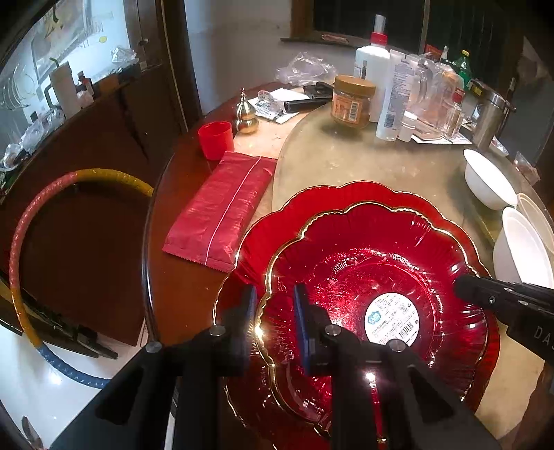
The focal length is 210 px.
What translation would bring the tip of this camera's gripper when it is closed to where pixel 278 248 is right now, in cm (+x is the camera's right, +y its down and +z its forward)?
(0.2, -2.6, -0.4)

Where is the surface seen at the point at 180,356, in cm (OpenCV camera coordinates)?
(-3.7, 4.7, 6.7)

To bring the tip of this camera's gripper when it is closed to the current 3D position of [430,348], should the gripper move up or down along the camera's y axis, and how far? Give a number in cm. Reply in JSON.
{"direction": "down", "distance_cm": 4.5}

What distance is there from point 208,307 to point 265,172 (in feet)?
0.567

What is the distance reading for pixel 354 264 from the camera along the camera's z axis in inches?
5.66

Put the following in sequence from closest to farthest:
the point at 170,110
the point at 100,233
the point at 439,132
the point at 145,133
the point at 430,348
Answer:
the point at 430,348 → the point at 439,132 → the point at 100,233 → the point at 145,133 → the point at 170,110

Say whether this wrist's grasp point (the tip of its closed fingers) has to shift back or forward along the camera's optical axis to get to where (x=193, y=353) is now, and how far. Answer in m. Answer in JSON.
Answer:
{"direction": "back", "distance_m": 0.067}

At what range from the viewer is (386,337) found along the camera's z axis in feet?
0.376

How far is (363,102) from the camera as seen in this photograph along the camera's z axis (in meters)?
0.265

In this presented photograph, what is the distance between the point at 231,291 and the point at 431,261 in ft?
0.484

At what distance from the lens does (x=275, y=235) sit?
13.3 cm

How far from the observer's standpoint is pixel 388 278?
0.138m

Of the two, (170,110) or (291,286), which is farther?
(170,110)

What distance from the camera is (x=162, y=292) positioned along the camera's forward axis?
0.185 meters

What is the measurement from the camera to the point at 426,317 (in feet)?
0.382

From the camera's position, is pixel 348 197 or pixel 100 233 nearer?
pixel 348 197

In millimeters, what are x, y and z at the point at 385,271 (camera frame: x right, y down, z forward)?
(81, 27, 142)

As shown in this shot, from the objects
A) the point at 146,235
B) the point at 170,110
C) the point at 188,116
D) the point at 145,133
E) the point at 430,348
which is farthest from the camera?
the point at 188,116

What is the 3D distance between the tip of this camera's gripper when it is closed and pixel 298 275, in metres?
0.018

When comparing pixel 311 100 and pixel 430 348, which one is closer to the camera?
pixel 430 348

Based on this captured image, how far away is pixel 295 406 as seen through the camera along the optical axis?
84 mm

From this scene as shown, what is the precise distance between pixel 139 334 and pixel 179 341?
973 mm

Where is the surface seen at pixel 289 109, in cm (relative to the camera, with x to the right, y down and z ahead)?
(3.0, -25.3, 38.1)

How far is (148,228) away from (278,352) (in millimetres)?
215

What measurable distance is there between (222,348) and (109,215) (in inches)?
35.32

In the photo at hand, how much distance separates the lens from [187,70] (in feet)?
3.391

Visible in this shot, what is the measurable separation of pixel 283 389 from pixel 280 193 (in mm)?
208
